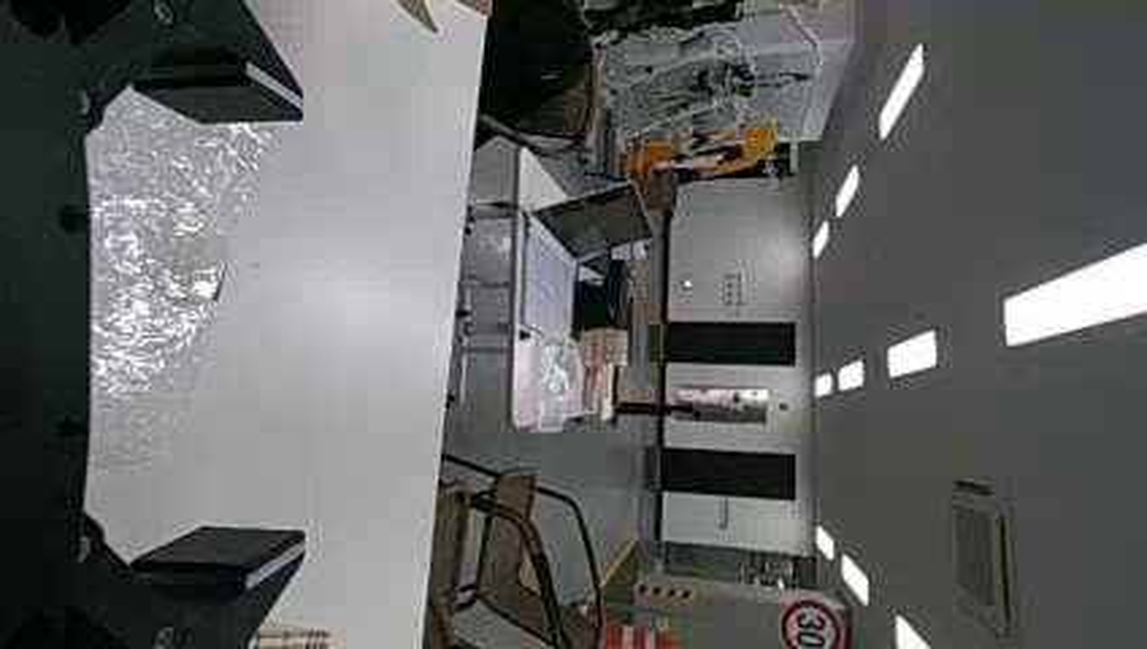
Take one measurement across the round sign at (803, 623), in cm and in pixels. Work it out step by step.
Actual span ≈ 44.0 cm
Edge pixels: (780, 623), (842, 623)
Span in the image = 842 - 780 = 62 px
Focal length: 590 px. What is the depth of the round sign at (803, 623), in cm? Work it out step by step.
Depth = focal length · actual span / span in the image = 590 · 44.0 / 62 = 418.7 cm
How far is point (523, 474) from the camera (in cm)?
205.9
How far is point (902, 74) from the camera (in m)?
5.357
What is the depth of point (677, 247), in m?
9.913
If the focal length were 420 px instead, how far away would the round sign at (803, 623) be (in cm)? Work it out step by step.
Depth = focal length · actual span / span in the image = 420 · 44.0 / 62 = 298.1 cm
